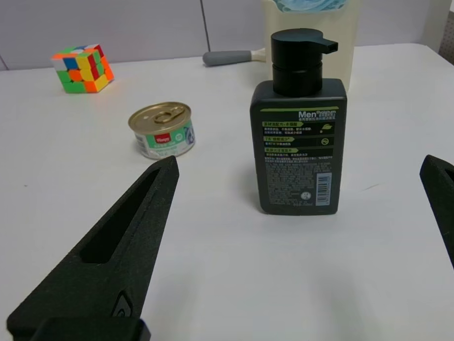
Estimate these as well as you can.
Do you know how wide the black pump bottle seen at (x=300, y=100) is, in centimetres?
6.1 centimetres
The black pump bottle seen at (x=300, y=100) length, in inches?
5.3 inches
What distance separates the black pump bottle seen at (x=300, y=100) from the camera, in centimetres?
19.9 centimetres
